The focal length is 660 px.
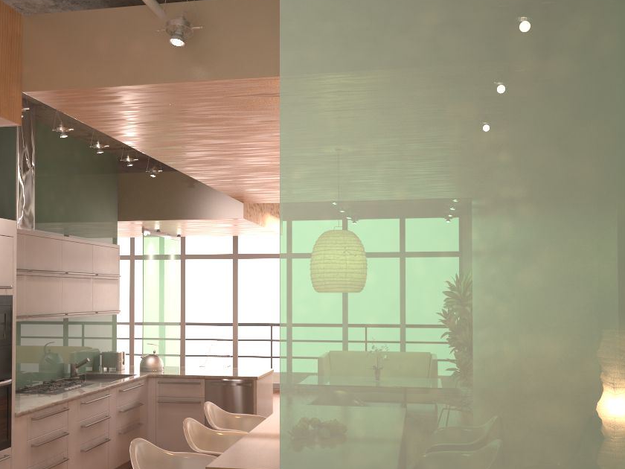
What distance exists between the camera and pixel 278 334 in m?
11.9

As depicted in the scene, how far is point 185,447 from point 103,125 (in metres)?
3.93

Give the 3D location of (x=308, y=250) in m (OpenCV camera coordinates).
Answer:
(-0.01, 0.05, 2.03)

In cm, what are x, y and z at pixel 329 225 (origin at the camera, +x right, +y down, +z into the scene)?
(5, -3, 203)

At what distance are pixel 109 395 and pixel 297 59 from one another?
184 inches

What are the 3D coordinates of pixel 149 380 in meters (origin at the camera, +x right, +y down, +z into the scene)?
(-1.74, 1.55, 6.87)

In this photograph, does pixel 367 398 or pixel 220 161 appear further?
pixel 220 161

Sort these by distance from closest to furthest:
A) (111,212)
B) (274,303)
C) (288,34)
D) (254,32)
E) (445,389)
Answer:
1. (445,389)
2. (288,34)
3. (254,32)
4. (111,212)
5. (274,303)

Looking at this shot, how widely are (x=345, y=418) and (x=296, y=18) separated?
1.25 m

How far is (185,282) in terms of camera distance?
12.3m

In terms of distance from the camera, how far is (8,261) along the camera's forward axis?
461 centimetres

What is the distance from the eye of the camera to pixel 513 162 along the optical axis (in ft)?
6.41

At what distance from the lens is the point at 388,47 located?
2.05 m

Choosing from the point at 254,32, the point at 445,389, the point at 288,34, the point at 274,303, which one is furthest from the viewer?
the point at 274,303

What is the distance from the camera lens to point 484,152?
1.97 m

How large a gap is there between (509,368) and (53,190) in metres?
5.62

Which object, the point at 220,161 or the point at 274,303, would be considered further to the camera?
the point at 274,303

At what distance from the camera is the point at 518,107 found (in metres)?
1.96

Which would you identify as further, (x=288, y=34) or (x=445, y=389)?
(x=288, y=34)

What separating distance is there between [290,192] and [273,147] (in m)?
2.73

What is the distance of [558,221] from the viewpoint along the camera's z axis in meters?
1.92

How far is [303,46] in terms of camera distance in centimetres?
209

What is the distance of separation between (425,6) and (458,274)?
2.67 feet
